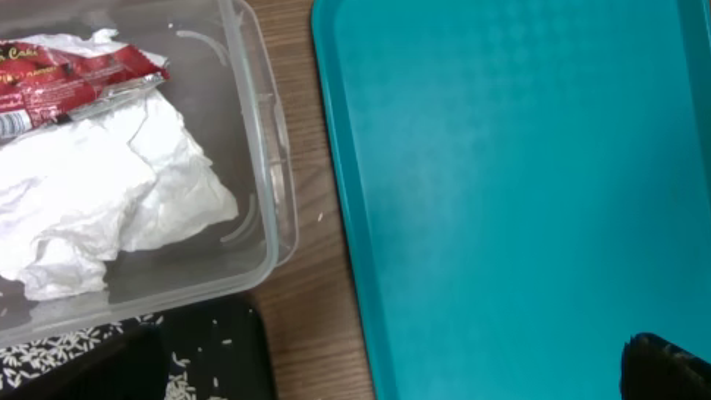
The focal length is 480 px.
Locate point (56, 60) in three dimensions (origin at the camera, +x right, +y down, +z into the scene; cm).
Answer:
(-17.8, -8.4, 29.7)

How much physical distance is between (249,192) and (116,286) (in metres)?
0.098

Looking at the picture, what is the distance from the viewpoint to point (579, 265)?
35.2 cm

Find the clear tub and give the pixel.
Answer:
(257, 109)

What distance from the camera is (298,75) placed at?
1.121ft

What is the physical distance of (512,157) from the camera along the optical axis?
0.347 metres

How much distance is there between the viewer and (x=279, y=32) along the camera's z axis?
340mm

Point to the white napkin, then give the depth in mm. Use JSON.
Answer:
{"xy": [74, 204], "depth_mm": 305}

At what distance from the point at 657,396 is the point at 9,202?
0.346 meters

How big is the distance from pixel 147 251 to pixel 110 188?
0.154 feet

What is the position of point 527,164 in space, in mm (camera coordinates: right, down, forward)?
(129, -26, 348)

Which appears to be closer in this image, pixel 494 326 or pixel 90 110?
pixel 90 110

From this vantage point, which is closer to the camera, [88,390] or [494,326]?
[88,390]

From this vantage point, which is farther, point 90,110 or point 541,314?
point 541,314

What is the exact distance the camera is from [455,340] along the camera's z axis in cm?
34.9

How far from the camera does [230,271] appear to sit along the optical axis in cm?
30.2

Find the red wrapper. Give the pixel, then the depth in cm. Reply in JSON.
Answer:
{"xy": [35, 79], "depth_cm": 29.8}

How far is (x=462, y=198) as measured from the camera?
0.347m

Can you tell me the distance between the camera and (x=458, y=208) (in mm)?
347

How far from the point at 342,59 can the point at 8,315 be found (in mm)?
261
